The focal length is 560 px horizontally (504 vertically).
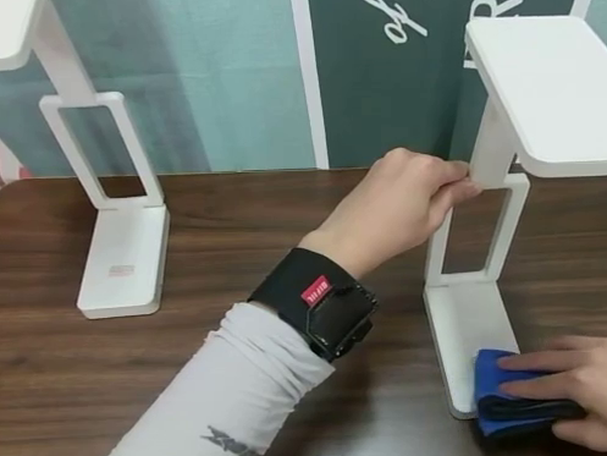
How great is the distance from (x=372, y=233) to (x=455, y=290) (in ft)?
0.626

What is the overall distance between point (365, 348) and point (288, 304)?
21.6cm

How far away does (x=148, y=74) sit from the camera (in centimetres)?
60.0

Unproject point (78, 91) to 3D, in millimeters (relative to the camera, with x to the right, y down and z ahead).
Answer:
(-194, -131, 528)

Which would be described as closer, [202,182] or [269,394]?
[269,394]

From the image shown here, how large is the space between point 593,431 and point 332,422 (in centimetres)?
21.5

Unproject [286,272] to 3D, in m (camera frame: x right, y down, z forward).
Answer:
(-0.011, 0.033, 0.373)

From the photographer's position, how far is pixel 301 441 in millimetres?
472

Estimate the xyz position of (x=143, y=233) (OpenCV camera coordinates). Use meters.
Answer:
(-0.166, 0.008, 0.613)

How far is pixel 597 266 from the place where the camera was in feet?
1.838

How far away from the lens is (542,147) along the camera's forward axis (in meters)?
0.236

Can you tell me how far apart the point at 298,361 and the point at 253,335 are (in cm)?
3.4

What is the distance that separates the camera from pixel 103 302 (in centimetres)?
55.7

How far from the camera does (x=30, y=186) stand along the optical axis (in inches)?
28.14

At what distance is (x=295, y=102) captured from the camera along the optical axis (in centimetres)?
62.8

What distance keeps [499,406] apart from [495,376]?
0.122 feet

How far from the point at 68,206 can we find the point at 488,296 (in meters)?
0.487

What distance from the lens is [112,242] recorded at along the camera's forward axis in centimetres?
60.5

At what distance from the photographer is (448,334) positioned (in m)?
0.499
